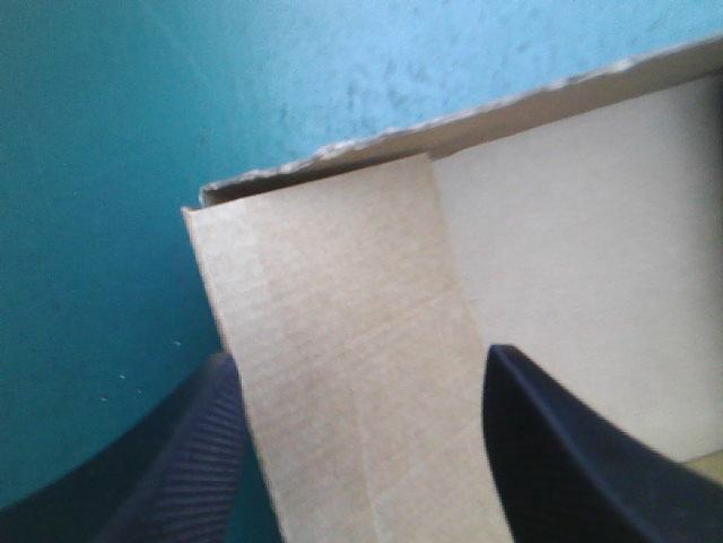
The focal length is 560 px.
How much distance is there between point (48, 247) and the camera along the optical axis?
0.262 meters

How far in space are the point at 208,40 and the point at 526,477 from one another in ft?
0.749

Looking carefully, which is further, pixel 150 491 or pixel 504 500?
pixel 504 500

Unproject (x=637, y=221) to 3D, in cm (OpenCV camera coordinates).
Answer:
(13.4, -1.1, 27.0)

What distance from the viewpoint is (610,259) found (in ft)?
0.890

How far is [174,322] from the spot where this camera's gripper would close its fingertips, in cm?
17.4

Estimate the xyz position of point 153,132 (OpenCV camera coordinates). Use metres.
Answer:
(-0.094, -0.051, 0.258)

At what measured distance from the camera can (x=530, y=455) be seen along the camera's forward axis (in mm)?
92

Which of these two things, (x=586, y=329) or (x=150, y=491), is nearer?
(x=150, y=491)

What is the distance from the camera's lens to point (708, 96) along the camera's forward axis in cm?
26.7

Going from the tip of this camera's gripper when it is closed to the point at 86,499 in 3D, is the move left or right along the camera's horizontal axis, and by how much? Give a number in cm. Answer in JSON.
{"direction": "left", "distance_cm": 3.4}

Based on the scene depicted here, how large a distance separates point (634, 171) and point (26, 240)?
286mm

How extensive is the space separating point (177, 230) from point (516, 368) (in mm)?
199

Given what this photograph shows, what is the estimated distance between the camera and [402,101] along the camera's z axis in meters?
0.262

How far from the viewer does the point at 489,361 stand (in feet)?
0.363

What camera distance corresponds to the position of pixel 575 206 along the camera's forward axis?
0.269 m

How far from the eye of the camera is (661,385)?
275 mm

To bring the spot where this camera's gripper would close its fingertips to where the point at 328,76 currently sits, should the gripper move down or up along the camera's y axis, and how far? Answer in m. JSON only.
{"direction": "up", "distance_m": 0.109}

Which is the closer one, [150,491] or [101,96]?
[150,491]

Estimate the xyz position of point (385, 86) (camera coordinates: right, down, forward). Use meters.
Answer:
(0.013, -0.073, 0.261)

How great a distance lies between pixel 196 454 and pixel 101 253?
0.657 ft

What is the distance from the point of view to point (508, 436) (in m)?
0.102

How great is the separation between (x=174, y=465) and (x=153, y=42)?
0.730 feet

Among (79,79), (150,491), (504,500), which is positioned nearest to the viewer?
(150,491)

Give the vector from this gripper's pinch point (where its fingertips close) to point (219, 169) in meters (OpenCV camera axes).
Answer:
(-0.066, -0.066, 0.141)

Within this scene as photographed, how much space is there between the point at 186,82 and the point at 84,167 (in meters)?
0.062

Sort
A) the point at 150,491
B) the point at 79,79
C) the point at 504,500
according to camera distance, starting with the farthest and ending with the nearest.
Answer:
the point at 79,79
the point at 504,500
the point at 150,491
